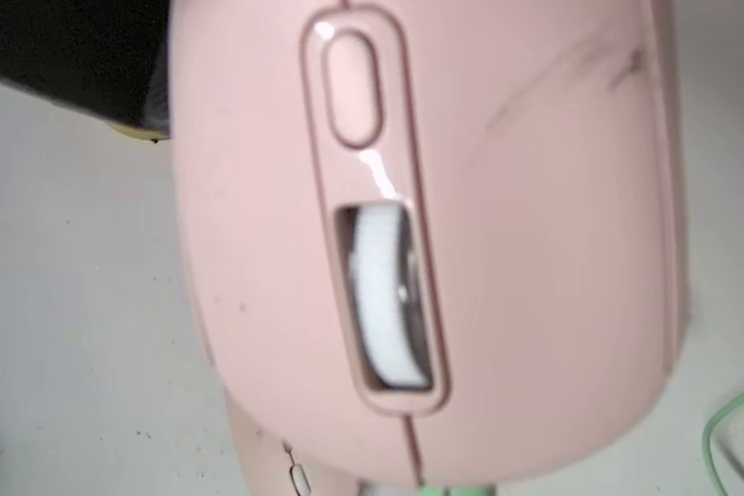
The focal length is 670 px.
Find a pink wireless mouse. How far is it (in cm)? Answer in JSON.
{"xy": [430, 181], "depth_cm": 6.2}
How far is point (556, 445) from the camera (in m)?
0.068
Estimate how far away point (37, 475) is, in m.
0.383
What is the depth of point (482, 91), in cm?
6.1
